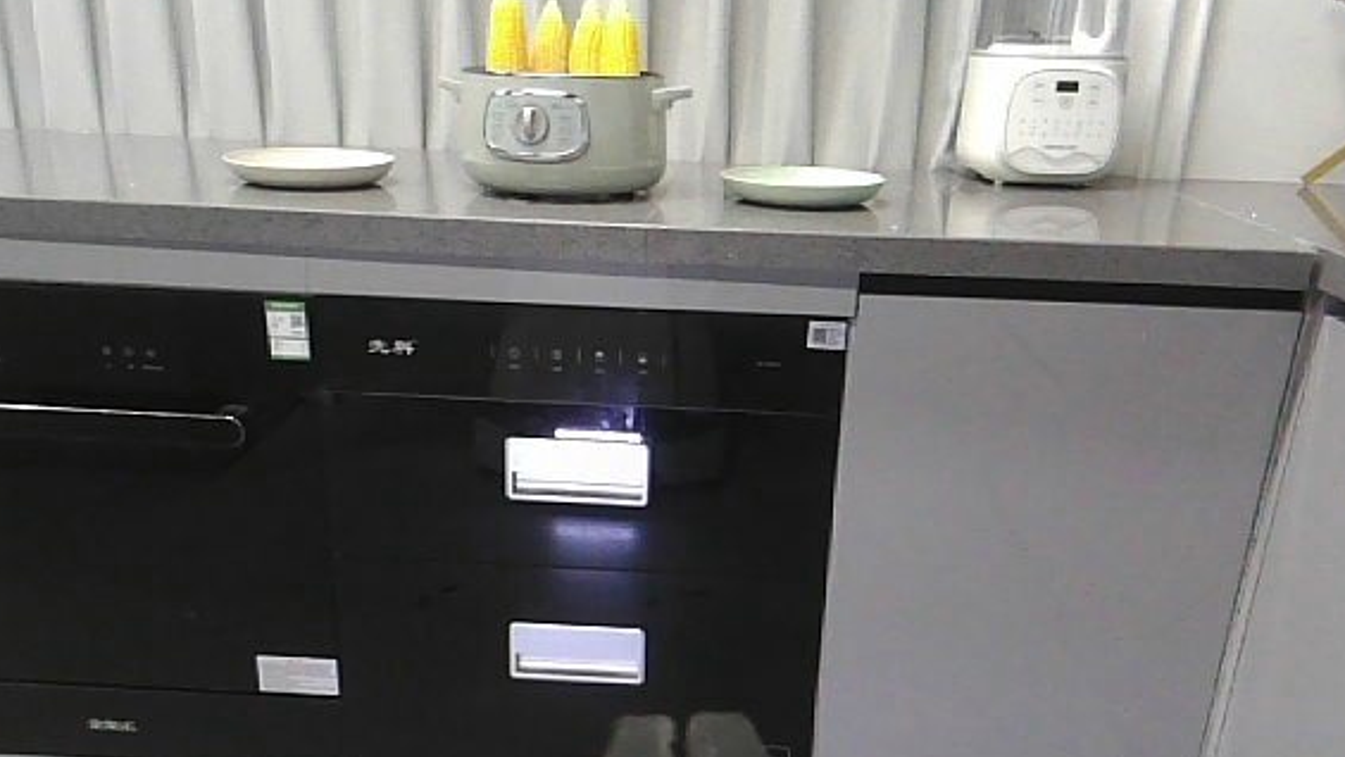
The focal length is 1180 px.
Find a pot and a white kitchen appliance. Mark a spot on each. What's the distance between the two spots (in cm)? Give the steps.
Pot: pixel (539, 134), depth ≈ 130.0 cm
White kitchen appliance: pixel (1043, 98), depth ≈ 155.5 cm
Gap across the image ≈ 64.2 cm
Depth gap = 155.5 - 130.0 = 25.5 cm
Total distance = sqrt(gap across the image^2 + depth gap^2) = sqrt(64.2^2 + 25.5^2) = 69.1 cm
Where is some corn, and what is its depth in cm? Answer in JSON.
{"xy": [551, 46], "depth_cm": 144.9}
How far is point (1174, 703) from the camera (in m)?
1.42
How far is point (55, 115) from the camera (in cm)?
186.6
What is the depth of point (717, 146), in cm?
180.2
